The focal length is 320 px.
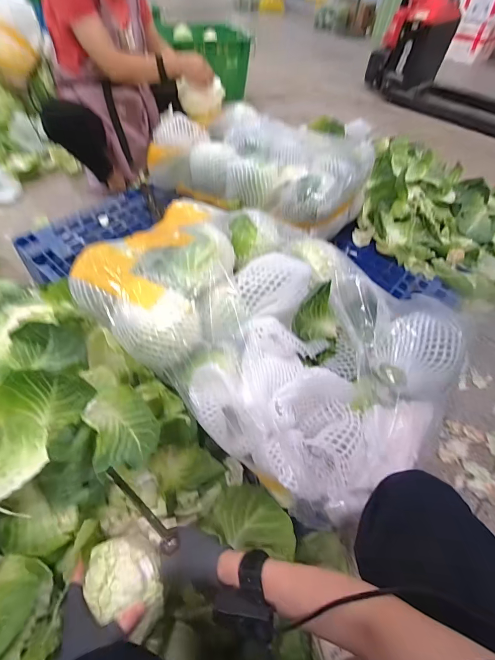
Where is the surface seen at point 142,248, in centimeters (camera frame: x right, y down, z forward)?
(-20.6, -15.8, 61.1)

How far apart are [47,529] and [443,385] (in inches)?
27.35

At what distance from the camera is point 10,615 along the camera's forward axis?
422 mm

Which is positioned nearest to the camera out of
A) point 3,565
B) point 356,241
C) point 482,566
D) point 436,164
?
point 482,566

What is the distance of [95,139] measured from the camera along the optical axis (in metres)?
1.16

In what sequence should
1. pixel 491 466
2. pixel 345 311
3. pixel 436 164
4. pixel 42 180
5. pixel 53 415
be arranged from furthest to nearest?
pixel 42 180 > pixel 436 164 > pixel 491 466 > pixel 345 311 > pixel 53 415

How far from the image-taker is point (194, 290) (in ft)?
1.90

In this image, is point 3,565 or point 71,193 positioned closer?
point 3,565

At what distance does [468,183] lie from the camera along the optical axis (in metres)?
1.26

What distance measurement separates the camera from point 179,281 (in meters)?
0.60

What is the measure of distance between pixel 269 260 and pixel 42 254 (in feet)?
2.55

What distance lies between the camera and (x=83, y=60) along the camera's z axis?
1.09 m

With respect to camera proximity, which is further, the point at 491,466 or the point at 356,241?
the point at 356,241

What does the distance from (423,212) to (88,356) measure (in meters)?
1.20

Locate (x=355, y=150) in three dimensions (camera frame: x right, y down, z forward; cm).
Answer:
(34.0, -56.7, 102.0)

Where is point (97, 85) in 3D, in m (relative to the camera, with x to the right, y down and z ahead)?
(-0.557, -0.906, 1.161)

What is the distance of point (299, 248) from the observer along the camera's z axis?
72.5 cm

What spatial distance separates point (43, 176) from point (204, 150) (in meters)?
1.08

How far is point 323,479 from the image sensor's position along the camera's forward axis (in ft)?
1.82

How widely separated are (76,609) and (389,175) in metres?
1.59

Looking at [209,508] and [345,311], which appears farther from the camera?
[345,311]

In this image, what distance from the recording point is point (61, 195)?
143.3 cm

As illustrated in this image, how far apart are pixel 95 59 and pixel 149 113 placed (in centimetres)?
28.2
